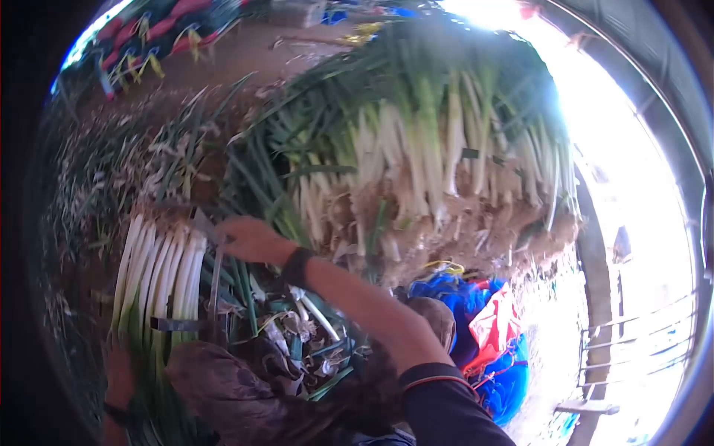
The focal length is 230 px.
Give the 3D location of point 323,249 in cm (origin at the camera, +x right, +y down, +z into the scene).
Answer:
(-15.4, 7.1, 70.3)

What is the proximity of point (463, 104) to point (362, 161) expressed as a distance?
0.38 metres

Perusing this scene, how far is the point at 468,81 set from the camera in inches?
23.73

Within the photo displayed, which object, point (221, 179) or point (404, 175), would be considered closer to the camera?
point (404, 175)

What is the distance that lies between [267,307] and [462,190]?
764mm

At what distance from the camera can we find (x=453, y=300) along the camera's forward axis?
809mm

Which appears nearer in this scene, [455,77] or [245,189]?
[455,77]

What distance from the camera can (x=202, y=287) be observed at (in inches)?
22.44

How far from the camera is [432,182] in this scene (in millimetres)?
600

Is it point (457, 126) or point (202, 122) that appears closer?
point (457, 126)

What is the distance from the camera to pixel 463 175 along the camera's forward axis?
2.123 feet

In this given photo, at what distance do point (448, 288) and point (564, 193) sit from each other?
23.03 inches

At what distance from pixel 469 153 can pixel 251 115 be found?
1.05m

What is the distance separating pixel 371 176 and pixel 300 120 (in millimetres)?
411

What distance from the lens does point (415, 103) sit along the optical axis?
23.45 inches

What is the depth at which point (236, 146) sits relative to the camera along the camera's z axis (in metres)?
0.86

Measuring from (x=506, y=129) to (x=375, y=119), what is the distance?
43.6cm

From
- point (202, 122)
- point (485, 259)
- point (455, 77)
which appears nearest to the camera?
point (455, 77)

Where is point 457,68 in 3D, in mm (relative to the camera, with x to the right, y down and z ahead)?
(279, -526, 587)

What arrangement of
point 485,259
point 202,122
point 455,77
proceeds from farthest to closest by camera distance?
point 202,122 → point 485,259 → point 455,77

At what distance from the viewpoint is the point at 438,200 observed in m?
0.59

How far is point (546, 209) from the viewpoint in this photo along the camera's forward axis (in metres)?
0.58

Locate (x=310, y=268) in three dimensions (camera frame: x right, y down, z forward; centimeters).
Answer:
(-9.5, 6.4, 33.7)
